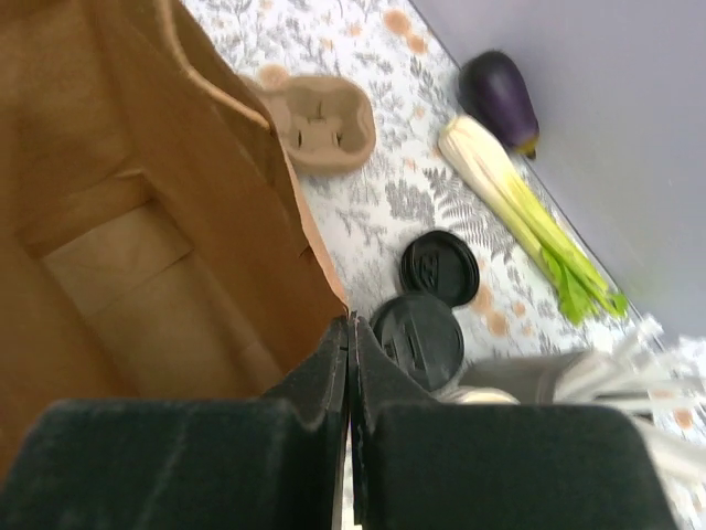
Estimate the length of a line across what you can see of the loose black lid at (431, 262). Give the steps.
Real size ≈ 9.5 cm
Edges: (403, 253), (479, 280)
Apparent size = √((479 - 403)² + (280 - 253)²) = 81 px
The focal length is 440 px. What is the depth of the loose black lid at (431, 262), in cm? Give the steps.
Distance = focal length × real size / apparent size = 440 × 9.5 / 81 = 51.6 cm
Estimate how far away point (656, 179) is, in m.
0.490
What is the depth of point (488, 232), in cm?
55.1
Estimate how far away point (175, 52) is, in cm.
18.0
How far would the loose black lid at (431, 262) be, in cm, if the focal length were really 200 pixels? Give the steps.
Distance = focal length × real size / apparent size = 200 × 9.5 / 81 = 23.5 cm
